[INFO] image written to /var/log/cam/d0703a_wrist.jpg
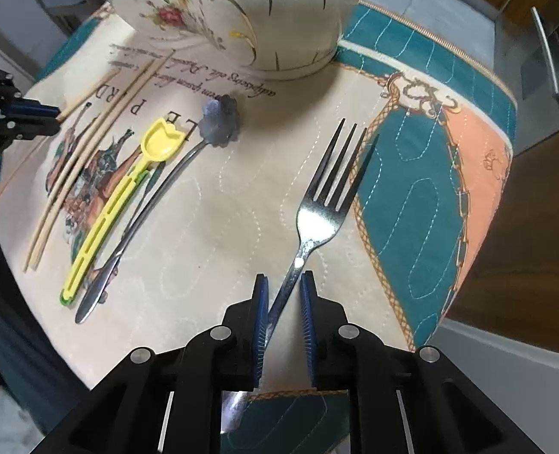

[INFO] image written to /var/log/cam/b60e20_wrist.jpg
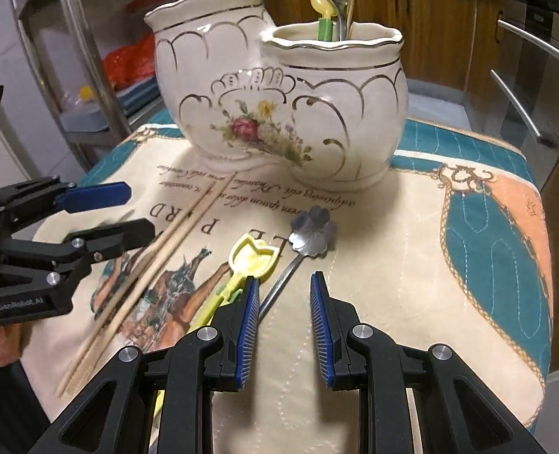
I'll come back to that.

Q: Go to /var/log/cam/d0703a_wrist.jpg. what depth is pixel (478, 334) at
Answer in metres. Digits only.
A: 0.242
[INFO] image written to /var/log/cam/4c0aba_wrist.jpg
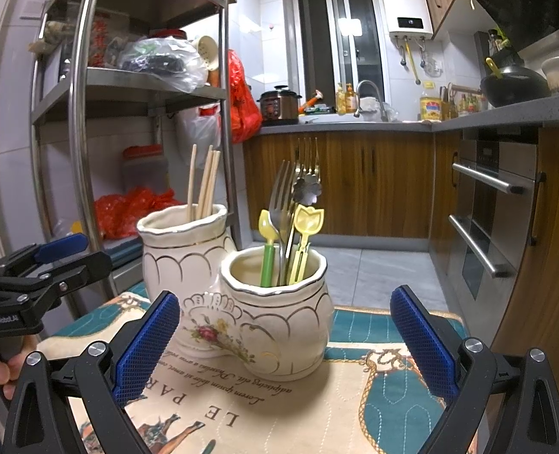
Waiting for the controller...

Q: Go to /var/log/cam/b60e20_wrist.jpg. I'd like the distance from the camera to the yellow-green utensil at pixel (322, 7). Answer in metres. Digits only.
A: 0.128
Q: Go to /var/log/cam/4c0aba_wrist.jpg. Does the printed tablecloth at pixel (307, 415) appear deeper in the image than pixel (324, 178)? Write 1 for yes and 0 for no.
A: 0
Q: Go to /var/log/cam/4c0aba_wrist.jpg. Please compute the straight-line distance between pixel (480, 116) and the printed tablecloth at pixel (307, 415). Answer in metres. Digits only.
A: 0.828
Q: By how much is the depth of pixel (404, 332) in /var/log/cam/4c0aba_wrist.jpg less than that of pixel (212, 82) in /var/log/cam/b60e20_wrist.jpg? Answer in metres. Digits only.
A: 0.038
